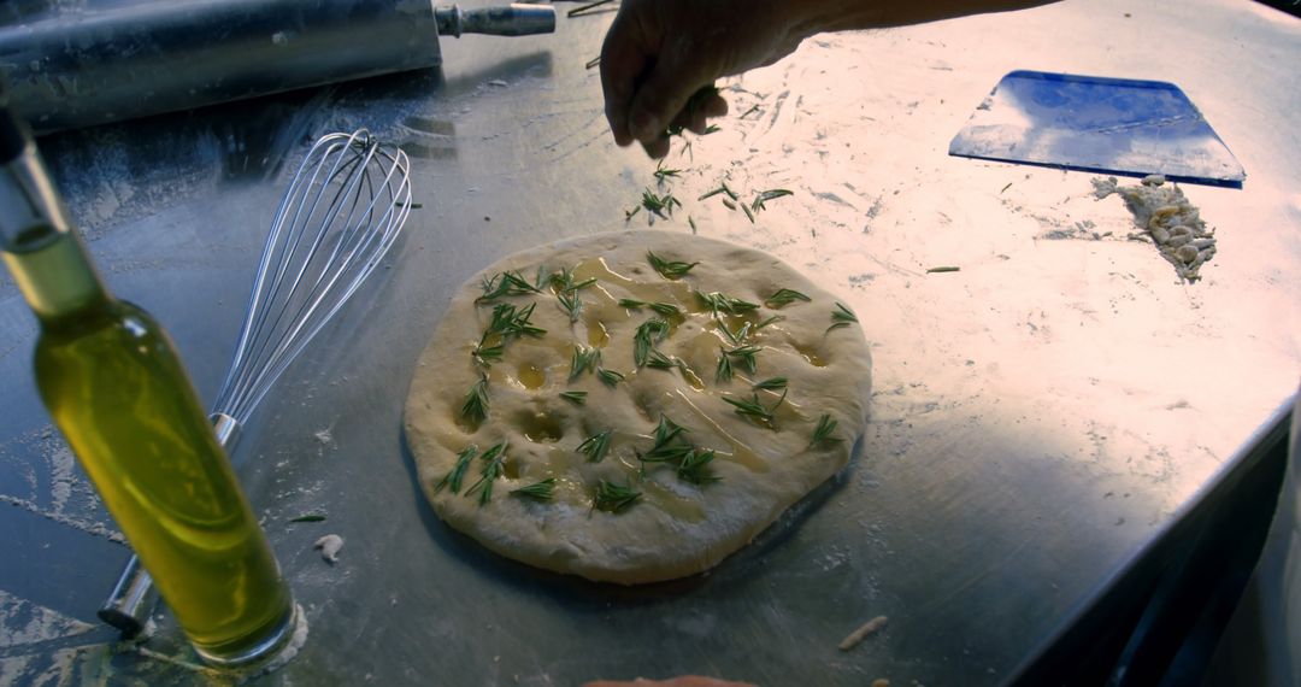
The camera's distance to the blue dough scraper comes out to eighty-two centimetres.
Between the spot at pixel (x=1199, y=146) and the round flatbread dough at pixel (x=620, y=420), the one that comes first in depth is the round flatbread dough at pixel (x=620, y=420).
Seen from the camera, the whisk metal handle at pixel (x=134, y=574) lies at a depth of fifty-six centimetres.
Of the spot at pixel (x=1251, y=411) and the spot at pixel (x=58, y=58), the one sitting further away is the spot at pixel (x=58, y=58).
